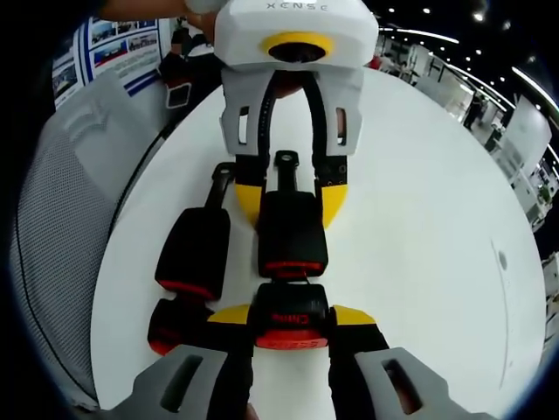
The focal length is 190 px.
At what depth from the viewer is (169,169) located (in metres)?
0.221

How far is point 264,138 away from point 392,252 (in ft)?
0.533

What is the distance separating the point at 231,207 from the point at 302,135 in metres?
0.169

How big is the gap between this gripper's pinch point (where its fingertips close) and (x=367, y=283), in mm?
75

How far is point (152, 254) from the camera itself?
5.99 inches

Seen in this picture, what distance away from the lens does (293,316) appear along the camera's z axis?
10.4 centimetres

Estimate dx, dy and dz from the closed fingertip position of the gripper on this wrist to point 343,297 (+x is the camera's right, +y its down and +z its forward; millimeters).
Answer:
(46, 6, 18)

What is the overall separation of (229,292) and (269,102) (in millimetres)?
150

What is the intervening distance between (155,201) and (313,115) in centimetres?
20.2

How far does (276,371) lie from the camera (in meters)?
0.107

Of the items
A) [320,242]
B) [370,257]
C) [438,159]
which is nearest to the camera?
[320,242]

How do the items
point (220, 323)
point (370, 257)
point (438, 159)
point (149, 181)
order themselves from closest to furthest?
point (220, 323)
point (370, 257)
point (149, 181)
point (438, 159)

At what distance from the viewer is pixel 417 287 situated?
0.146 metres

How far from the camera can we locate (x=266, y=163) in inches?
5.32

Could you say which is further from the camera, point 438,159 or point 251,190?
point 438,159

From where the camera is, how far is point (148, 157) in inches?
9.34

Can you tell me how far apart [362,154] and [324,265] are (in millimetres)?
200

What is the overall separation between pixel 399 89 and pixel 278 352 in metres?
1.114

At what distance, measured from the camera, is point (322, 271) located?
5.45 inches

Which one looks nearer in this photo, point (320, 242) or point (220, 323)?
point (220, 323)

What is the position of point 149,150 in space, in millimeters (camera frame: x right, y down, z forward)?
(-231, -114, 239)

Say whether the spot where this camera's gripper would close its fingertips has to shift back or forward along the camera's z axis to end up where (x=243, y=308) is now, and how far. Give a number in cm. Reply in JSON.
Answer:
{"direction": "back", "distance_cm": 3.0}

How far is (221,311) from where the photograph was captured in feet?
0.292

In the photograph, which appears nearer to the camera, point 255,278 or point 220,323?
point 220,323

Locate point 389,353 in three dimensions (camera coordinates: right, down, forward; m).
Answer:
(0.042, 0.054, 0.050)

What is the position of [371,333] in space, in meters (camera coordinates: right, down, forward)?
(0.041, 0.055, 0.069)

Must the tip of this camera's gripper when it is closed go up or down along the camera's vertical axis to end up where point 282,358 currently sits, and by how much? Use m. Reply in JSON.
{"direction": "down", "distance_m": 0.047}
